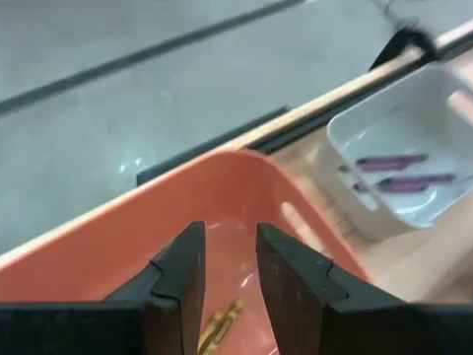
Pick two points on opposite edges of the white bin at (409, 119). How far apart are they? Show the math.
True size ≈ 16.5 cm
Edge pixels: (371, 95), (455, 201)
Apparent size = √((455 − 371)² + (201 − 95)²) = 135 px
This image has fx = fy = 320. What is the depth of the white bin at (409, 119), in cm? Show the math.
Depth = focal length × true size / apparent size = 320 × 16.5 / 135 = 39.1 cm
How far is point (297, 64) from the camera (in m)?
1.629
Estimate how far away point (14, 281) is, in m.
0.240
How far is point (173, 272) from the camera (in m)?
0.069
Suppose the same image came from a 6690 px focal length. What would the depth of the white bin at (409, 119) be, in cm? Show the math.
Depth = focal length × true size / apparent size = 6690 × 16.5 / 135 = 817.7 cm
